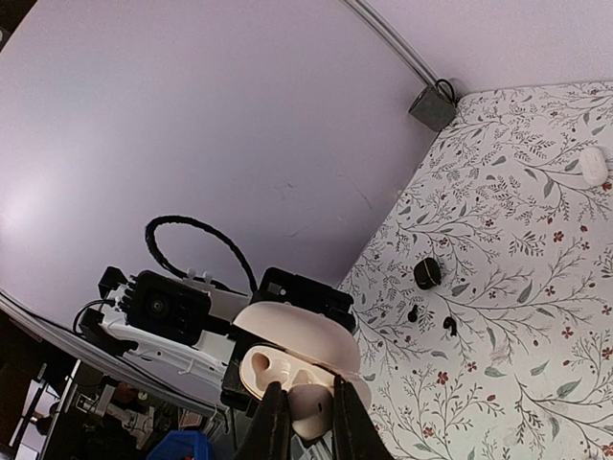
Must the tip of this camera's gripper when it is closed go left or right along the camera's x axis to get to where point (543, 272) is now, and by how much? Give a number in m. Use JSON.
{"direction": "right", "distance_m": 0.306}

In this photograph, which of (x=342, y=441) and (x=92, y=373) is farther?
(x=92, y=373)

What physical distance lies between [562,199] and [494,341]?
0.737 feet

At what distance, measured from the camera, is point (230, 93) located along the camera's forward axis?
0.616 m

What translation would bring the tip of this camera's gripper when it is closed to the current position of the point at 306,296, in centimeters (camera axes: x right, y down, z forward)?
(-0.2, -0.7, 12.2)

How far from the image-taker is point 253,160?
26.18 inches

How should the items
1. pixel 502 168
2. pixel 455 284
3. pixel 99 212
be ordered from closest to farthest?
pixel 455 284 → pixel 502 168 → pixel 99 212

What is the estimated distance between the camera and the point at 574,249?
0.323 m

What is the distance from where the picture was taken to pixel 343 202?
75.4cm

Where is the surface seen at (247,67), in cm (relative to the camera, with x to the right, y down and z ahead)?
(-12.5, -33.3, 61.5)

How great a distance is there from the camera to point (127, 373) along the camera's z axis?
0.645 metres

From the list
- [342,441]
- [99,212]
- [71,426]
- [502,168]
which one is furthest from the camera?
[71,426]

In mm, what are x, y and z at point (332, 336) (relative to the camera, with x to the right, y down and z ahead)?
(8, 35, 103)

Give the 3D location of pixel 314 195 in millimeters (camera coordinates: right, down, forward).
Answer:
(15, -71, 726)

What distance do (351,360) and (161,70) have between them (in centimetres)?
65.7

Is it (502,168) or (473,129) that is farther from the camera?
(473,129)

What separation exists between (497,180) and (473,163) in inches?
3.35

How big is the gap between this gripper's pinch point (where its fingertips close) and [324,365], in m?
0.011

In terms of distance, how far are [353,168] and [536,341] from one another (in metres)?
0.542

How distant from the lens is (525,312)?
0.342 m

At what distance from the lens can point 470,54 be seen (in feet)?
1.890

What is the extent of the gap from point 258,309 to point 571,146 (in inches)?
21.22

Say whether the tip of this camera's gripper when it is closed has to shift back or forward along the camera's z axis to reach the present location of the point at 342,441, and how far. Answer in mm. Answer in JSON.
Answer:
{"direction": "back", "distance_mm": 31}

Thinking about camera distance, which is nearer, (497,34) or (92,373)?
(497,34)

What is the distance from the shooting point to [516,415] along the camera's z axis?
0.276 m

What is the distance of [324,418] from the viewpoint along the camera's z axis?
8.1 cm

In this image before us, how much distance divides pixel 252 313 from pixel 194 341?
96mm
